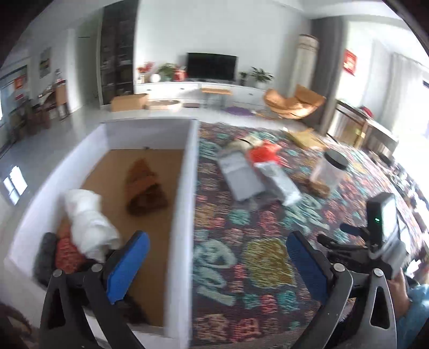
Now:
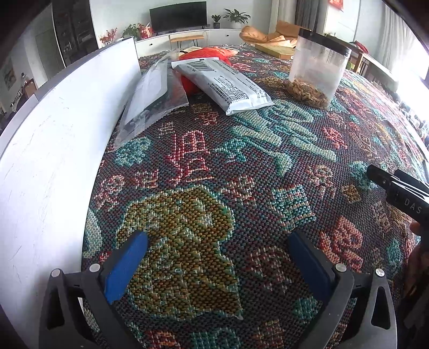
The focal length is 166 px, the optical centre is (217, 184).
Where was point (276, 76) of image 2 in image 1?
[303, 173]
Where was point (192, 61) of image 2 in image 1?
[265, 165]
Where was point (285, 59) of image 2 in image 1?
[307, 150]
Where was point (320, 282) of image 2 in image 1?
on the gripper
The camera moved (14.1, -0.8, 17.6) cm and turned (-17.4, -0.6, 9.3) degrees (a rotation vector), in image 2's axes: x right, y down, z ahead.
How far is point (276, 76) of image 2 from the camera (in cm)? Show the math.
Match in image 1: (303, 173)
Lens distortion: too large to triangulate
Depth ≈ 26.9 cm
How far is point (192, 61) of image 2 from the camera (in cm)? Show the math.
Match in image 1: (265, 165)
Lens distortion: too large to triangulate
Depth ≈ 18.0 cm
